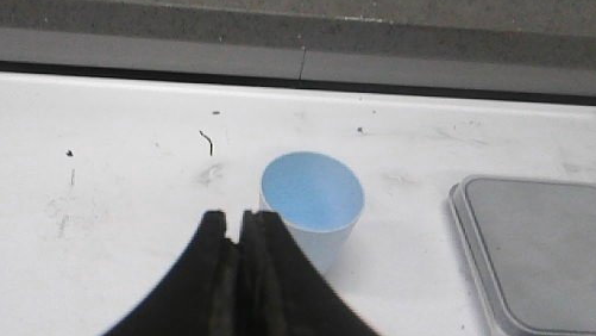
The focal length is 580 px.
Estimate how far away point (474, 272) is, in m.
0.46
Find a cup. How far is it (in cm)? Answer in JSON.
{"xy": [311, 188], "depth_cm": 46.2}
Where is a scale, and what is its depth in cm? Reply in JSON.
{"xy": [544, 242], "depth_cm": 45.5}
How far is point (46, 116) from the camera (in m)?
0.56
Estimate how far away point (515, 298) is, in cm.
41.8
